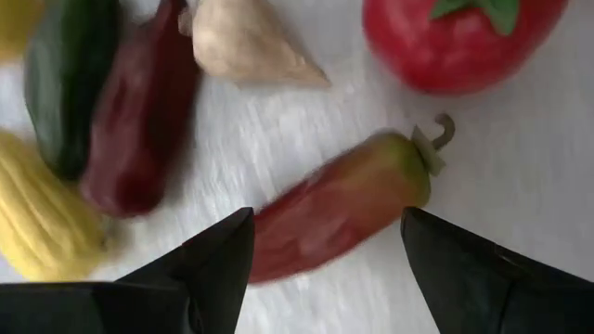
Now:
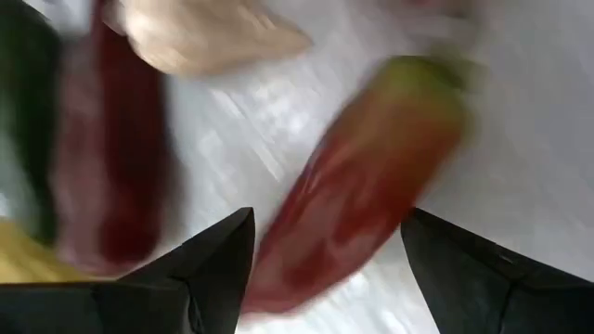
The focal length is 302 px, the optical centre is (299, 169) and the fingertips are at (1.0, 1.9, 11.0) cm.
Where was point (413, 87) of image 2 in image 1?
[399, 158]
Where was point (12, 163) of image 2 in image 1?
[55, 100]
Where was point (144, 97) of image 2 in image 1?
[183, 86]
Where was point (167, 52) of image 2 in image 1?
[219, 63]
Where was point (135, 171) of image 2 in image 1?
[160, 142]
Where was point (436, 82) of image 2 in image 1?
[415, 158]
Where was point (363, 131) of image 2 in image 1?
[353, 176]
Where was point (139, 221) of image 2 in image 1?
[150, 181]
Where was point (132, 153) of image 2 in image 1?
[161, 127]
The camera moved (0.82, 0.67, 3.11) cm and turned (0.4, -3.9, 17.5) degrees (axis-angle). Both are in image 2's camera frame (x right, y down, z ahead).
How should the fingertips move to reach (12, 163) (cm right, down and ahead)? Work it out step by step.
In image 1: (55, 100)
Lens distortion: small
Without the rotation = (55, 100) rotated by (-0.4, 3.9, -17.5) degrees = (79, 175)
Parallax in x = 79 - 12 = 67 px
Pixels from centre = 79 - 299 = -220 px
Depth = (focal length × move right - pixels from centre × move ahead) / parallax = (302 × 0.82 - (-220) × 3.11) / 67 = (247.64 - (-684.2)) / 67 = 931.84 / 67 = 13.9 cm
Right of the camera ≈ -13.4 cm
Down from the camera ≈ -0.3 cm
From the fingertips = (right, down, depth) - fingertips = (-13.4, -0.3, 13.9) - (1.0, 1.9, 11.0) = (-14.4, -2.2, 2.9) cm
Between the fingers? no
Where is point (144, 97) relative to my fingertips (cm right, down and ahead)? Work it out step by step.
In image 1: (183, 86)
Lens distortion: small
Without the rotation = (183, 86) rotated by (-0.4, 3.9, -17.5) degrees = (187, 125)
Parallax in x = 187 - 144 = 43 px
Pixels from centre = 187 - 299 = -112 px
Depth = (focal length × move right - pixels from centre × move ahead) / parallax = (302 × 0.82 - (-112) × 3.11) / 43 = (247.64 - (-348.32)) / 43 = 595.96 / 43 = 13.9 cm
Right of the camera = (x - centre x) × depth / focal length = (144 - 299) × 13.9 / 302 = -7.1 cm
Down from the camera = (y - centre y) × depth / focal length = (97 - 169) × 13.9 / 302 = -3.3 cm
From the fingertips = (right, down, depth) - fingertips = (-7.1, -3.3, 13.9) - (1.0, 1.9, 11.0) = (-8.1, -5.2, 2.9) cm
Between the fingers? no
